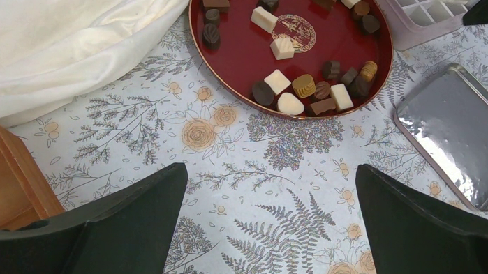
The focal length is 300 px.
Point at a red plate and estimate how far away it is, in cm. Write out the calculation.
Position in the image: (324, 31)
Edges: (194, 39), (390, 39)
Size in the image = 390 - 194 = 196 px
Actual size: about 29.5 cm
Depth = focal length * actual size / size in the image = 300 * 29.5 / 196 = 45.2 cm
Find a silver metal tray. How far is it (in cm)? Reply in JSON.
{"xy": [475, 144], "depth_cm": 45.0}
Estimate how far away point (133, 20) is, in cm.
35.8
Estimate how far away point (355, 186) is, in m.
0.38
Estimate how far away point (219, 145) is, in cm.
36.1
